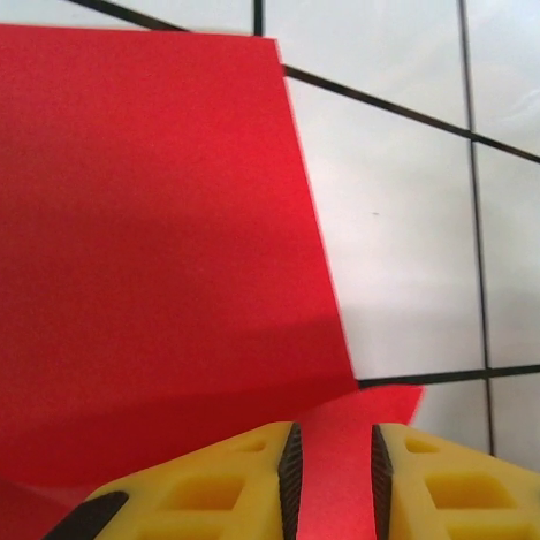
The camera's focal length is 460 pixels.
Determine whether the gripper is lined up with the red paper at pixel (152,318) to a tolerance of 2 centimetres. no
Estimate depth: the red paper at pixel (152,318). 11.3 centimetres
